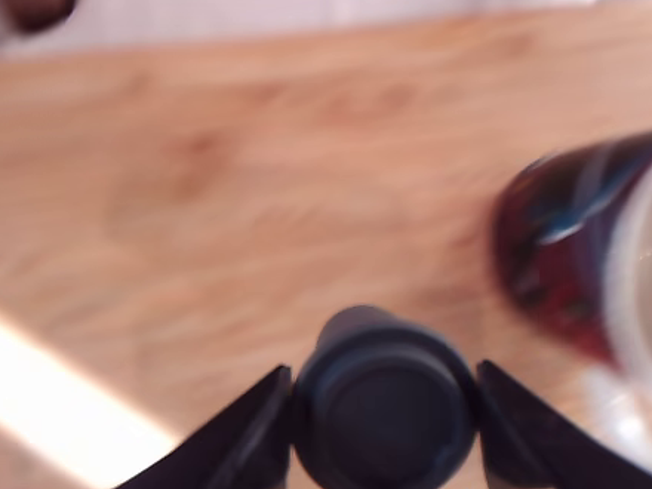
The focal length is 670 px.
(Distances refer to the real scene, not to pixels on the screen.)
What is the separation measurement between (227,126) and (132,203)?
0.04 metres

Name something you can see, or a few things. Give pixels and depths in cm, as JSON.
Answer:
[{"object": "table", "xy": [174, 171], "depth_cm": 21.0}]

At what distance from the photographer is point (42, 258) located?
0.670ft

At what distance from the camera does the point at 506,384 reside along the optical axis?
4.74 inches

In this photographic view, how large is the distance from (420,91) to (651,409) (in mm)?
161

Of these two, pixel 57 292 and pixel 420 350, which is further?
pixel 57 292

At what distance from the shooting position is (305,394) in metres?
0.12

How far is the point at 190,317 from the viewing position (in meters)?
0.22

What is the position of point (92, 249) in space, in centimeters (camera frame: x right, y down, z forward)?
(-7.1, 0.1, 20.7)

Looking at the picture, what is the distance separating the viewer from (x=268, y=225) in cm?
22.0

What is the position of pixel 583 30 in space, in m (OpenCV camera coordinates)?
(0.094, -0.078, 0.240)

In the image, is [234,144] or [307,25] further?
[307,25]

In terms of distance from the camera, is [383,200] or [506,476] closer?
[506,476]

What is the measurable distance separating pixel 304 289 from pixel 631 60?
0.15 meters

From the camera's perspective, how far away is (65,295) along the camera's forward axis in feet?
0.68

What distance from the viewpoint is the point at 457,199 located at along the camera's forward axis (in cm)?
23.6

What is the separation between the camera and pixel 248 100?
213mm

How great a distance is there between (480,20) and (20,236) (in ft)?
0.54
